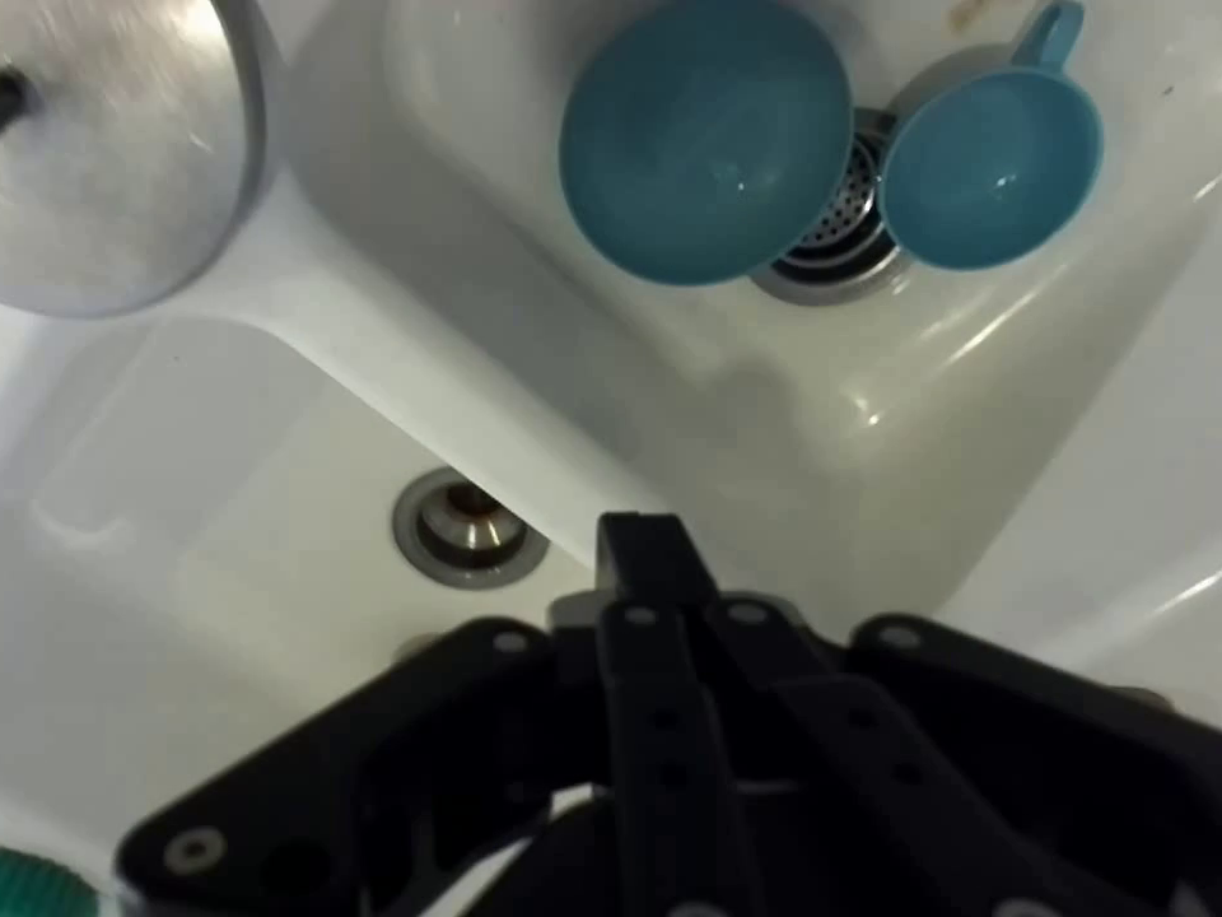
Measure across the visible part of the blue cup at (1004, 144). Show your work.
Physical size ≈ 9.3 cm
Edge pixels: (956, 83), (1067, 223)
Apparent size = √((1067 − 956)² + (223 − 83)²) = 179 px
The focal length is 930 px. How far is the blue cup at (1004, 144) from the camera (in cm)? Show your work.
Depth = focal length × physical size ÷ apparent size = 930 × 9.3 ÷ 179 = 48.3 cm
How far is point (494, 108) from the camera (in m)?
0.483
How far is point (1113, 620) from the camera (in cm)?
42.6
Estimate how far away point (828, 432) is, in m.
0.595
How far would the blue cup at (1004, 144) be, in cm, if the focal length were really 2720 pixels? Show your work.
Depth = focal length × physical size ÷ apparent size = 2720 × 9.3 ÷ 179 = 141.3 cm
